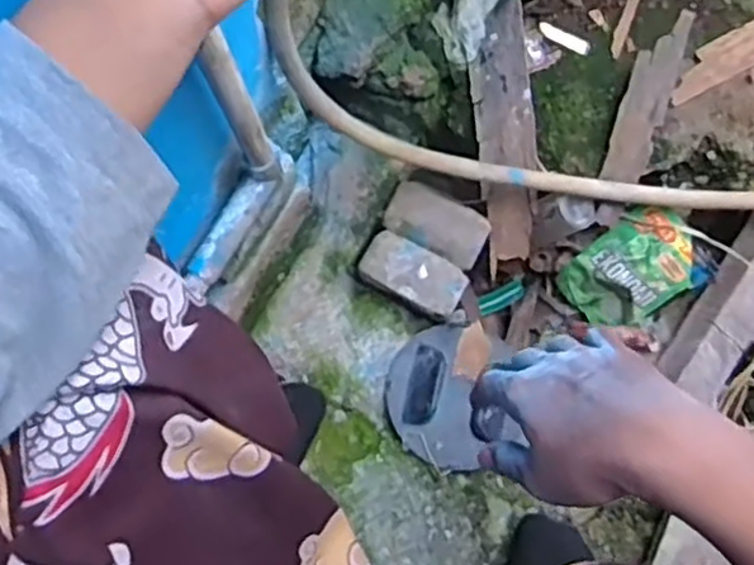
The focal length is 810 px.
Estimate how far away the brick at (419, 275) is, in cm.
82.9
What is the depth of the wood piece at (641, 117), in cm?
84.7
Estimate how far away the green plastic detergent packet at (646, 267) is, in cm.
86.5
